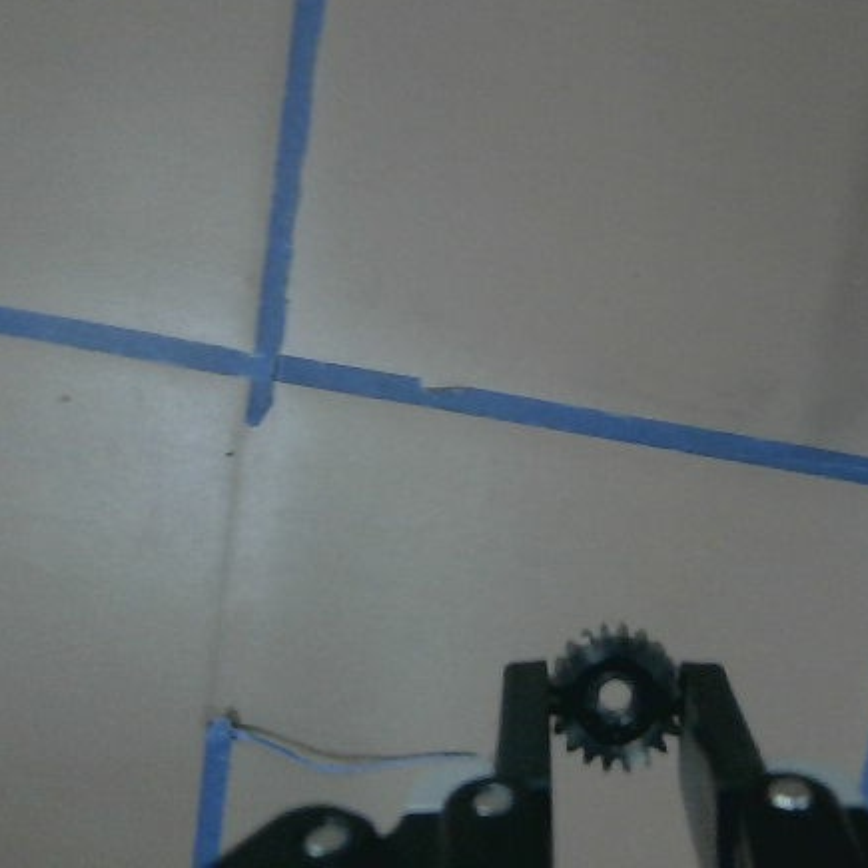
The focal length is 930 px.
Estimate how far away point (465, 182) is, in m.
0.318
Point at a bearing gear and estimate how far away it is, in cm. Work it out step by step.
Location: (613, 679)
Opposite edges: (614, 631), (614, 763)
Size in the image = 763 - 631 = 132 px
Real size ~ 2.0 cm
Distance = focal length * real size / size in the image = 930 * 2.0 / 132 = 14.1 cm
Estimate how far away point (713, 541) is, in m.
0.338
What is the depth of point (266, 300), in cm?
32.6
